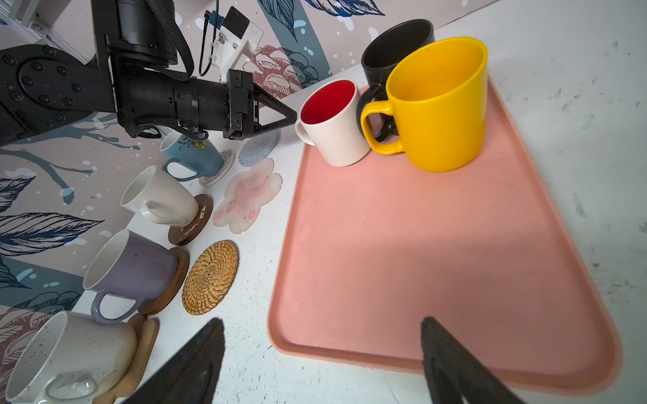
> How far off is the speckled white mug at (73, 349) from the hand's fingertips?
About 14.6 in.
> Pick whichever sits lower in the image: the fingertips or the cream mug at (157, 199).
The fingertips are lower in the image.
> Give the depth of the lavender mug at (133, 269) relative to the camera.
Somewhere near 13.0 in.
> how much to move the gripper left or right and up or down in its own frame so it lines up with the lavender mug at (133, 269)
The in-plane displacement from the gripper axis to the lavender mug at (133, 269) amounts to 10.7 in left and 5.8 in down.
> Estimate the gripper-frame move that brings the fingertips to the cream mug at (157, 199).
Measured from the fingertips in the gripper's frame, the cream mug at (157, 199) lies 10.8 in left, 3.4 in down and 11.1 in forward.
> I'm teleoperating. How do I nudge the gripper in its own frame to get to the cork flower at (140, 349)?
The move is 10.5 in left, 9.9 in down and 5.8 in forward.
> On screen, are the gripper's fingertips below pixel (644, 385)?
No.
